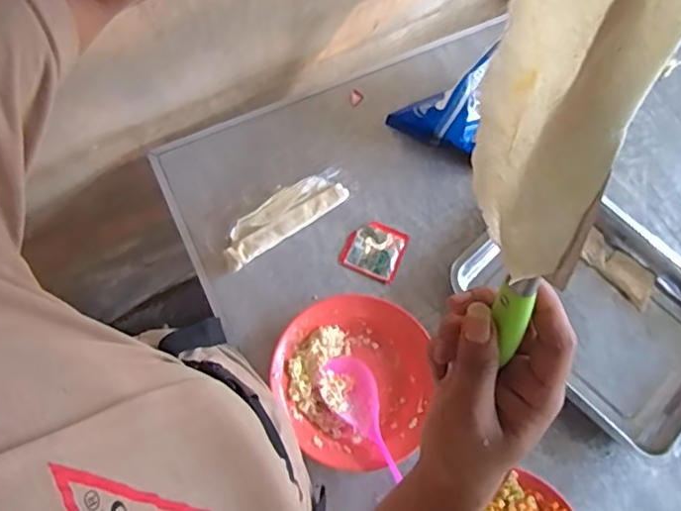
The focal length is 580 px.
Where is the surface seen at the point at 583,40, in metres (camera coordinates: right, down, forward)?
(0.089, -0.079, 0.218)

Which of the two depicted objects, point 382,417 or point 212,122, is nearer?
point 382,417

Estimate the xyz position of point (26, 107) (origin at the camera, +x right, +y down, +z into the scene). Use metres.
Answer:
(-0.156, -0.073, 0.279)

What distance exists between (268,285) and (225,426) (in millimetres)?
386

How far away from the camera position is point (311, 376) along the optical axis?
72.7 centimetres

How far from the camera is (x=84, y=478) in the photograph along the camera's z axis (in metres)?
0.248

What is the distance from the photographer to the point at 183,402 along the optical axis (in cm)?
36.8

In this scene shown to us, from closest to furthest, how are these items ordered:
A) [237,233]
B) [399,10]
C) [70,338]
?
[70,338] → [237,233] → [399,10]

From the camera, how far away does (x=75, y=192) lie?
86.5cm

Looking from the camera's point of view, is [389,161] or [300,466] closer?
[300,466]

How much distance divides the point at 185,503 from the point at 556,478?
559 millimetres

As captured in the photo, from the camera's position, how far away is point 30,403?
0.803 ft

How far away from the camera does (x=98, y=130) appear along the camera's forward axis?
2.430 feet

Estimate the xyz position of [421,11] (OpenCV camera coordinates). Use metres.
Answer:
(0.124, -0.378, 0.901)

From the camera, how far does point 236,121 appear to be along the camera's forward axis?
847 millimetres

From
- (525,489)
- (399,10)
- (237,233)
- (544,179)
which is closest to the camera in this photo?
(544,179)

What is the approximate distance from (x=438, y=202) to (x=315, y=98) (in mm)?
244

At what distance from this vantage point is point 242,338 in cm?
76.6

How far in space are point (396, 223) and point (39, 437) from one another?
0.637 m

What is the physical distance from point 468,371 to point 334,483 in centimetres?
45.1

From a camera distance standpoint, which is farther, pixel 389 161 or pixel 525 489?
pixel 389 161

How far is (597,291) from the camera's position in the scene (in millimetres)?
824

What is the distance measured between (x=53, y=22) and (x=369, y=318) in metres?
0.560
